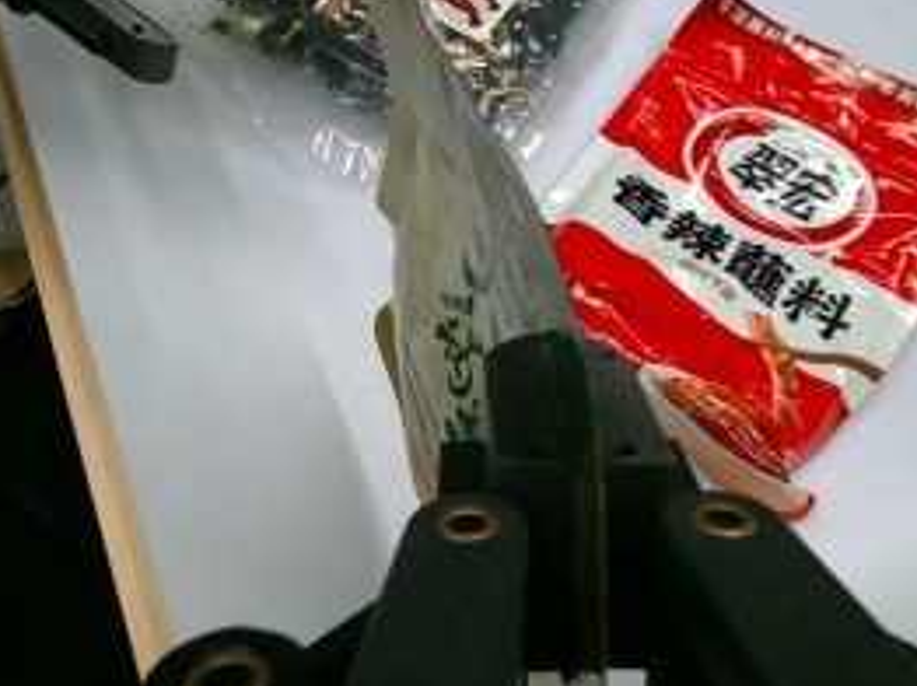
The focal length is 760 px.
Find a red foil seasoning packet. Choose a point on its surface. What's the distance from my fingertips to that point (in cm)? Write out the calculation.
Where the fingertips would meet: pixel (545, 387), depth ≈ 11.2 cm
Red foil seasoning packet: pixel (761, 208), depth ≈ 33.2 cm
Forward = object depth - fingertip depth = 33.2 - 11.2 = 22.0 cm
Right of the fingertips ≈ 11.2 cm
Down from the fingertips ≈ -6.6 cm
Total distance = √(forward² + right² + down²) = √(22.0² + 11.2² + (-6.6)²) = 25.6 cm
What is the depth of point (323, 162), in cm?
33.1
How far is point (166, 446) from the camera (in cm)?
27.4
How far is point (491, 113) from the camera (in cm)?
33.5
